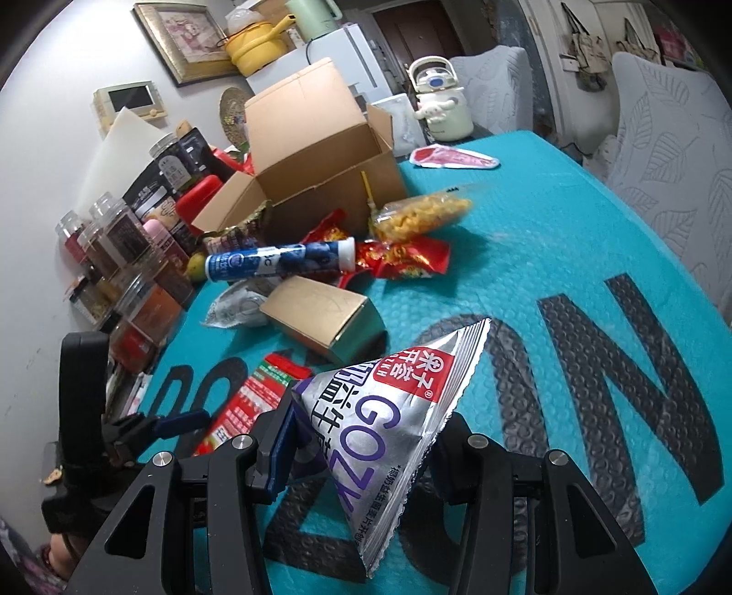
* **gripper opening for the blue tube:** 2.6 centimetres
* **the blue tube or the cardboard box at (339,323) in front:** the cardboard box
* **the red packet at (260,393) range from camera:** 20.8 centimetres
